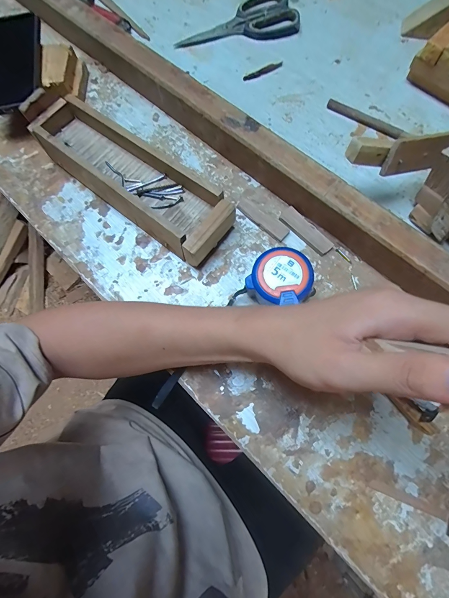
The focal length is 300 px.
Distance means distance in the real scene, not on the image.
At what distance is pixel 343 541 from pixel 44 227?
454mm

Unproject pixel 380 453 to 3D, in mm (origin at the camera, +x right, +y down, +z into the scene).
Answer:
(144, 142, 277)

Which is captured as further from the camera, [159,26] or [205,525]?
[159,26]

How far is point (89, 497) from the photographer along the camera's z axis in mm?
341

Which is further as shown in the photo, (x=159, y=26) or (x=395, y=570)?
(x=159, y=26)

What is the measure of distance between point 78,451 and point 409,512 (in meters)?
0.359

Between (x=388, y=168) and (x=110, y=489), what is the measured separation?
48.4cm

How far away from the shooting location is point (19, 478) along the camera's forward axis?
250 mm

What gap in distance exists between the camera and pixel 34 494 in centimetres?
25.5

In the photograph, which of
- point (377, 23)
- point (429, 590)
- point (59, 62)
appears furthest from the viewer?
point (377, 23)

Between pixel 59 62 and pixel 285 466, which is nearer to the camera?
pixel 285 466

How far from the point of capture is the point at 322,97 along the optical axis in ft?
1.390

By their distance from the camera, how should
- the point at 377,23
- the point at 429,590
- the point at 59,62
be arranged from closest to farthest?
the point at 429,590 → the point at 59,62 → the point at 377,23

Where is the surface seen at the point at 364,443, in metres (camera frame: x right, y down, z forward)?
(0.130, 0.135, 0.281)

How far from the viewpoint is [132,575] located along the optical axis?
0.295 metres

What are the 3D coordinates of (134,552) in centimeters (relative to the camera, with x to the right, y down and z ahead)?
(-9.3, 26.4, 31.4)

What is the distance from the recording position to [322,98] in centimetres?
42.3

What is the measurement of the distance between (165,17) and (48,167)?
0.352 m

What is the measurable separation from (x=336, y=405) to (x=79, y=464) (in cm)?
30.5

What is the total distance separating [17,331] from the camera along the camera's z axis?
0.266 m

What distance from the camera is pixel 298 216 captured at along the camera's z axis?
0.355 m

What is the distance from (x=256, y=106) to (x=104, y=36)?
9.19 inches

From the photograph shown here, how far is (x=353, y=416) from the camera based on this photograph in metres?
0.288
